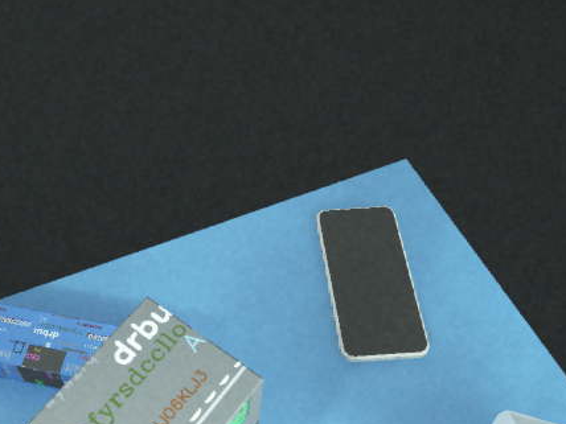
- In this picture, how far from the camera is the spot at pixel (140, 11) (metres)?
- 2.08 meters
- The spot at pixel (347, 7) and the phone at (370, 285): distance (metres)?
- 1.64 meters
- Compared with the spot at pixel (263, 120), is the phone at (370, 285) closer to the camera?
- Yes
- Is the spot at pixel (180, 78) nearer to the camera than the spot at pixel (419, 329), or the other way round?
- The spot at pixel (419, 329)
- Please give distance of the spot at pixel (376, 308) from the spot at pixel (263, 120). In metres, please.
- 1.30 meters
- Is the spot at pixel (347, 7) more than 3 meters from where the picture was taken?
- No
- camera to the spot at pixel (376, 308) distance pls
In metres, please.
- 0.61 meters
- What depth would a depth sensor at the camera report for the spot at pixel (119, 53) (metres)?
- 1.98 meters
